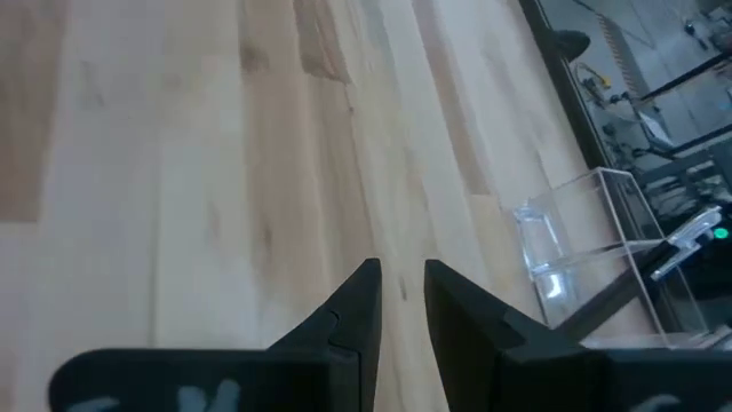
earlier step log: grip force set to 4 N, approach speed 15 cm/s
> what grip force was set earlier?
4 N
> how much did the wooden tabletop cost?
Can't tell the tabletop's price from a photo.
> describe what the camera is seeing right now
A black two-finger gripper is over a light wooden tabletop, with a clear plastic container holding a dark item with a silvery end at the right and a cluttered floor beyond the table edge.
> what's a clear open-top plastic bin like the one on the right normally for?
holding or sorting small items
> Please identify which of the organizer at (605, 269) and point (589, 60) is nearest the camera.
organizer at (605, 269)
> Tell me which of point (77, 168) and point (706, 220) is more distant from the lens.
point (706, 220)
> How much farther from the viewer is point (355, 116) than point (159, 244)? Answer in mm.
97
